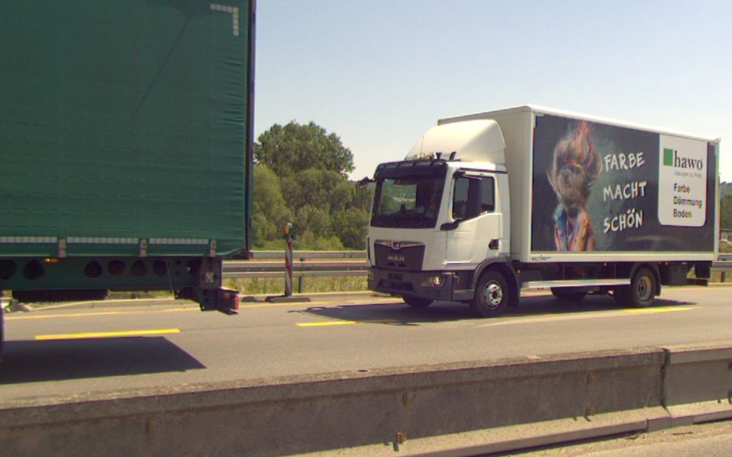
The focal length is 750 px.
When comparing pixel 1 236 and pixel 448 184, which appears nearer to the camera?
pixel 1 236

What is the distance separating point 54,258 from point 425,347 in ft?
13.8

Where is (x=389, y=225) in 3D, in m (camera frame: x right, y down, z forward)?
(0.44, -0.05, 13.13)

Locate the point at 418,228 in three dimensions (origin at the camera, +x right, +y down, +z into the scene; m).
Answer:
(0.89, -0.01, 12.45)

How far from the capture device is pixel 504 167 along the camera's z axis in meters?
12.7

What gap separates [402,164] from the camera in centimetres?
1314

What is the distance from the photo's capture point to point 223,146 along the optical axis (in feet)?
25.8

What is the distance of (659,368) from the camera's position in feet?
18.4

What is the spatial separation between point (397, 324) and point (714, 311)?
6.24 m

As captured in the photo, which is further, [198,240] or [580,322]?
[580,322]

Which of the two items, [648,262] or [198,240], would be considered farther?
[648,262]

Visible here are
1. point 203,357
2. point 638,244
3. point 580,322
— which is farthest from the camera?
point 638,244

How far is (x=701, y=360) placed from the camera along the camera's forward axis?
19.1 ft

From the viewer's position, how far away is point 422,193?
14.4 m

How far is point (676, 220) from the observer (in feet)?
50.5

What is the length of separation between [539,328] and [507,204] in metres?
2.71

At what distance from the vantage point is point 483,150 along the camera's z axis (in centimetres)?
1280

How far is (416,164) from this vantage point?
12733 millimetres

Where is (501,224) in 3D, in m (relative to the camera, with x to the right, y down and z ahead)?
(2.34, -0.07, 12.71)

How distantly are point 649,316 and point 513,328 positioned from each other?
3194 mm

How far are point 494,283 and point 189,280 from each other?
597 cm

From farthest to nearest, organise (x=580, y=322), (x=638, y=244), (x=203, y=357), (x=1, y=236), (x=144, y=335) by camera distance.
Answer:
(x=638, y=244) → (x=580, y=322) → (x=144, y=335) → (x=203, y=357) → (x=1, y=236)

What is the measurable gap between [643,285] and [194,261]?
10.3 meters
